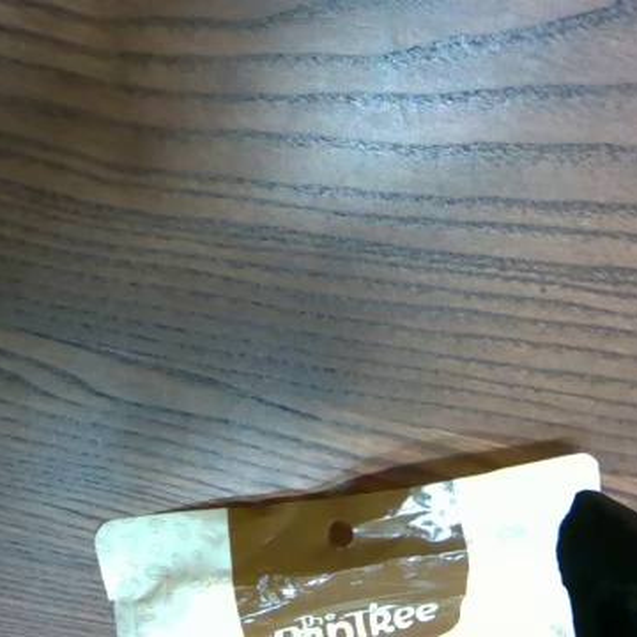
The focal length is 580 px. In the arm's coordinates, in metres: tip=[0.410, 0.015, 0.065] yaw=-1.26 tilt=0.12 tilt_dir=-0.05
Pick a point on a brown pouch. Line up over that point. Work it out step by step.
Brown pouch: pixel (422, 560)
Where the gripper would land: (239, 354)
Error right in the picture ≈ 0.055 m
Error up in the picture ≈ -0.062 m
Picture right, in the arm's axes = (cos(yaw), sin(yaw)) = (cos(-1.26), sin(-1.26)) = (0.306, -0.952)
Picture up, in the arm's axes = (-sin(yaw), cos(yaw)) = (0.952, 0.306)
Move = error right × picture right + error up × picture up = 0.055 × (0.306, -0.952) + (-0.062) × (0.952, 0.306) = (-0.042, -0.071) m
New position = tip + move = (0.410, 0.015) + (-0.042, -0.071) = (0.368, -0.056) m
Length of the move = √((-0.042)² + (-0.071)²) = 0.082 m
Lined up before moving (within 0.02 m)? 0.082 ≥ 0.02, so no
